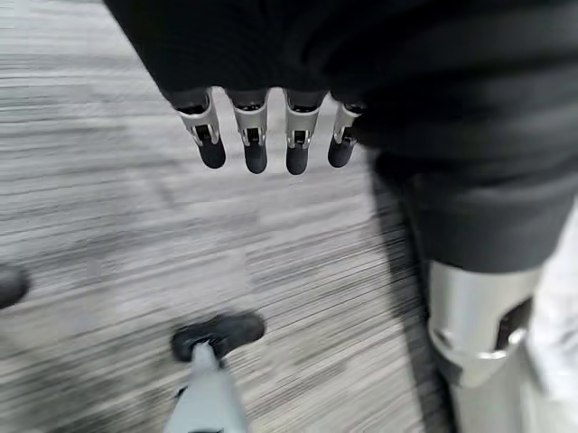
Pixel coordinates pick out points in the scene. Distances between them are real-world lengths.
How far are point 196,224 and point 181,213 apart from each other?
34mm

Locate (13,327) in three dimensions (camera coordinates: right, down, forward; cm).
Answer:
(-43.2, 14.5, 42.9)

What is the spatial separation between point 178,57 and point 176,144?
1.666ft

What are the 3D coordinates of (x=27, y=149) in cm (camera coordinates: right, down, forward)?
(-41.6, -13.0, 43.7)

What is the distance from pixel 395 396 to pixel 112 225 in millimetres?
823

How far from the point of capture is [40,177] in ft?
1.458

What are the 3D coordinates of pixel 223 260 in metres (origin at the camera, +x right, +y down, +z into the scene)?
(-0.145, 0.056, 0.570)

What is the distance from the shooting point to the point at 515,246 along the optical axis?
70 mm

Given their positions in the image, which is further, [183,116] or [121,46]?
[121,46]

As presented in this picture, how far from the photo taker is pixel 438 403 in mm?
891

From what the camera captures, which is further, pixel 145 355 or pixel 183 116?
pixel 145 355

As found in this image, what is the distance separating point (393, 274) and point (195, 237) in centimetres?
53.4

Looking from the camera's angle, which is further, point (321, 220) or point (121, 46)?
point (321, 220)

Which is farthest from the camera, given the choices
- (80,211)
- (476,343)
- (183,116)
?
(80,211)

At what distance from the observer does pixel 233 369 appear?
584 millimetres

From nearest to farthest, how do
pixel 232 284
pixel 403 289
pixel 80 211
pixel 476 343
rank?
pixel 476 343 < pixel 80 211 < pixel 232 284 < pixel 403 289

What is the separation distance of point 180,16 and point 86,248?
526 millimetres

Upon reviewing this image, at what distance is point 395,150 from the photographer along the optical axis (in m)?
0.073

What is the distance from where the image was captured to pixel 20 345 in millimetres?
434

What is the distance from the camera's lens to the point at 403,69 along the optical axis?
0.054 meters

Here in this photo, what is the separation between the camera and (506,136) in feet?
0.179

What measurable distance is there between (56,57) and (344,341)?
2.617 feet

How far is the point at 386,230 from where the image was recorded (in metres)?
0.770
